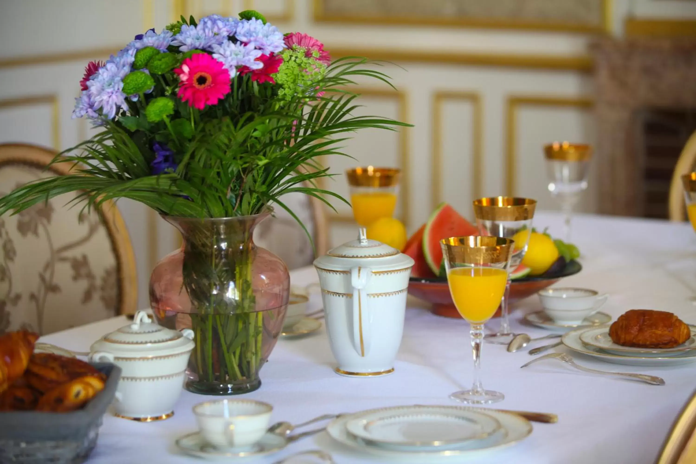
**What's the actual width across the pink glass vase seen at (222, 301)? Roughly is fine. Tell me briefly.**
About 0.2 meters, judging by the image.

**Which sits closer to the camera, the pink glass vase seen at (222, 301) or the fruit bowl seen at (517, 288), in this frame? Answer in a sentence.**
That's the pink glass vase.

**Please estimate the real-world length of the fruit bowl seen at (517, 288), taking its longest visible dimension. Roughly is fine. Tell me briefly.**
Around 0.3 meters long.

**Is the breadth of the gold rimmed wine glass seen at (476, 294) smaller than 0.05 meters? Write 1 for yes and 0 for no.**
0

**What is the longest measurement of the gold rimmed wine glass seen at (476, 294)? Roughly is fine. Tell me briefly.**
Best guess, 0.2 meters.

